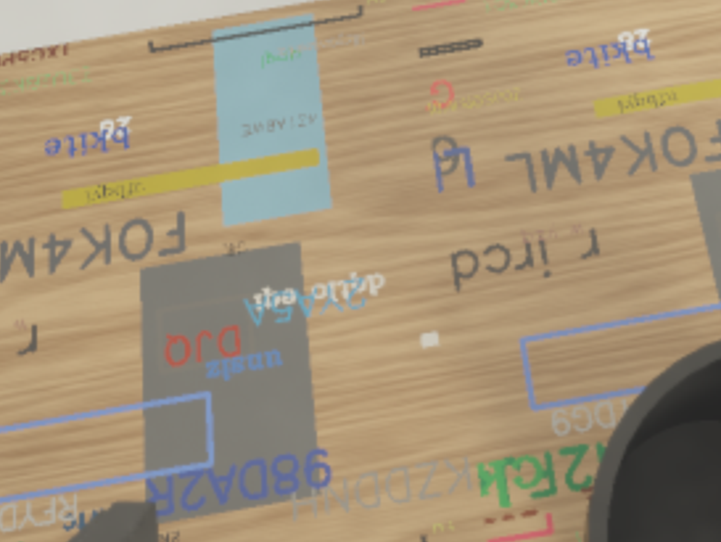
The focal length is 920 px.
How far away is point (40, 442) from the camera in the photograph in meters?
0.274

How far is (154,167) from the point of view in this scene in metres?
0.291

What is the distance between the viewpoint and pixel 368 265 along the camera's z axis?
267 mm

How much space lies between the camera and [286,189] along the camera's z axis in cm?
28.0

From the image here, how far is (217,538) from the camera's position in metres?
0.255
